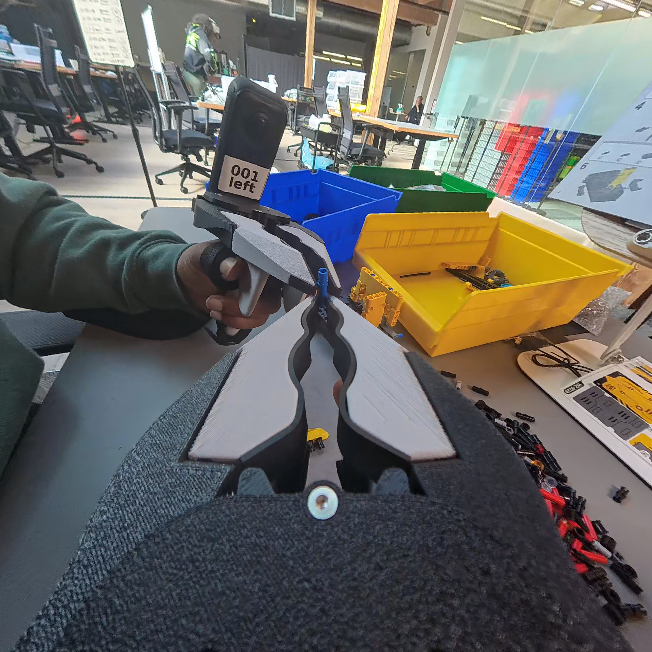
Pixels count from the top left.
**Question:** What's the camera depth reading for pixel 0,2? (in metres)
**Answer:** 3.353

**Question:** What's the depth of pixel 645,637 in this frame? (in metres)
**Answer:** 0.163

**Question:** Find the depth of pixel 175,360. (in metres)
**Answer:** 0.285

